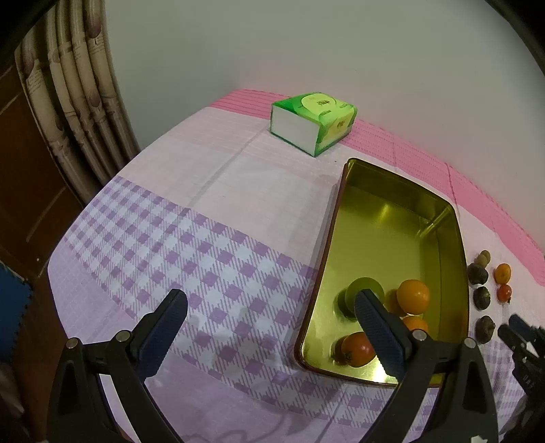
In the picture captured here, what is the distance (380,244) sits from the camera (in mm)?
229

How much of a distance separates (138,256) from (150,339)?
16.9 cm

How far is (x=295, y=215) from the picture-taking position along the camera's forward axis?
243mm

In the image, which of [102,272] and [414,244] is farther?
[414,244]

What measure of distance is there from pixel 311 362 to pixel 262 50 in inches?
23.17

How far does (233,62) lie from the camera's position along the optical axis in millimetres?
415

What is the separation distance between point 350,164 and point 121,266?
29.8 cm

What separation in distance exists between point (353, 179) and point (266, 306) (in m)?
0.195

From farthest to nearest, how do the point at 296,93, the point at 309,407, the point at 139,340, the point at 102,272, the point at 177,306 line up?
the point at 296,93
the point at 102,272
the point at 309,407
the point at 177,306
the point at 139,340

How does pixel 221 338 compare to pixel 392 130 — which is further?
pixel 392 130

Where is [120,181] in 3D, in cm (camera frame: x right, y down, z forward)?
(-23.6, -7.8, 26.1)

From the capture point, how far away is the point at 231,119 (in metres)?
0.364

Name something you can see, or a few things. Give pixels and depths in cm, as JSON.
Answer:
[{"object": "lime", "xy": [356, 284], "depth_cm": 17.1}, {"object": "tissue box", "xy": [312, 121], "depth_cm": 26.9}, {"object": "tin box", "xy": [439, 218], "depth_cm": 23.7}, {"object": "tomato", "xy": [357, 348], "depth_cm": 14.0}, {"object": "tablecloth", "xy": [177, 239], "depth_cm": 21.5}]

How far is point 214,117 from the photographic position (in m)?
0.369

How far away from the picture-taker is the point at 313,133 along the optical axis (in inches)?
11.03

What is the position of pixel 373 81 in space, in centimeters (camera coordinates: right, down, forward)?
(22.0, -32.1, 32.6)

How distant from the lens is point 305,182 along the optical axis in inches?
10.83

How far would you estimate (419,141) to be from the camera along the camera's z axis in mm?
371
